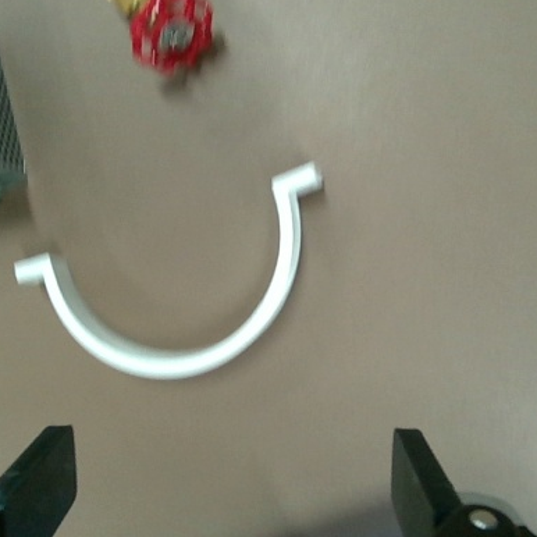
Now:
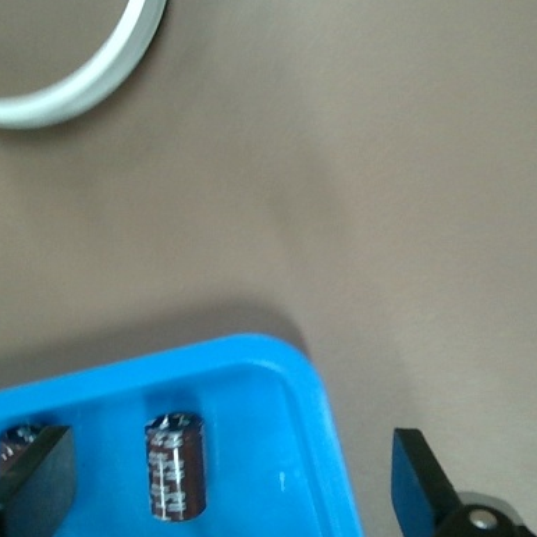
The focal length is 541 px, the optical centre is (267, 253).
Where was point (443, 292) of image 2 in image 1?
out of view
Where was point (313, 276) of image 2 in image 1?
[470, 467]
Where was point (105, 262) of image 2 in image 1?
[280, 475]
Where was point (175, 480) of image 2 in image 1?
out of view
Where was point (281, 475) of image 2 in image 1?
out of view
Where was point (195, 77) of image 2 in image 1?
[333, 308]
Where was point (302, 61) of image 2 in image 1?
[425, 282]
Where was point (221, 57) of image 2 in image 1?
[354, 288]
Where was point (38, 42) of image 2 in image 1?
[194, 296]
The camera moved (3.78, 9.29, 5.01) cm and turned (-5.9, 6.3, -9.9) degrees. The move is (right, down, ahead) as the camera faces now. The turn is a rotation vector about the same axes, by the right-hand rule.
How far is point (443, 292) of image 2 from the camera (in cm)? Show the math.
Match in image 1: out of view, so can't triangulate
Depth ≈ 27.1 cm
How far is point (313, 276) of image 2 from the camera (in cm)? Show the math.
Match in image 1: (470, 467)
Lens distortion: small
Corrected for the turn = (470, 467) rotated by (5.9, -6.3, 9.9) degrees = (367, 424)
Disparity in y = 424 - 276 = 148 px
Pixels from centre = 424 - 253 = 171 px
Depth = (focal length × move down - pixels from centre × move ahead) / disparity = (541 × 9.29 - 171 × 5.01) / 148 = (5025.89 - 856.71) / 148 = 4169.18 / 148 = 28.2 cm
